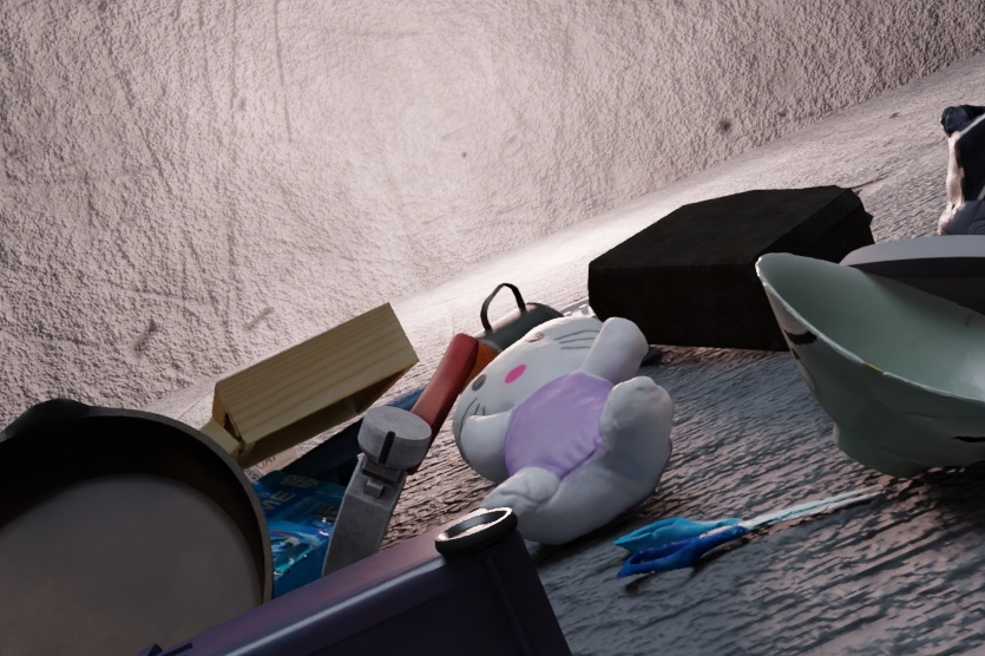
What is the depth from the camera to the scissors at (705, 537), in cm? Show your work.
Edges: (615, 541), (882, 491)
Real size across the view ≈ 12.6 cm
Apparent size = sqrt((882 - 615)^2 + (541 - 491)^2) = 272 px
Focal length ≈ 1080 px
Distance from the camera = focal length * real size / apparent size = 1080 * 12.6 / 272 = 50.0 cm
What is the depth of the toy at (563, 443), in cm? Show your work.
Edges: (471, 469), (663, 387)
Real size across the view ≈ 12.6 cm
Apparent size = sqrt((663 - 471)^2 + (469 - 387)^2) = 209 px
Distance from the camera = focal length * real size / apparent size = 1080 * 12.6 / 209 = 65.1 cm
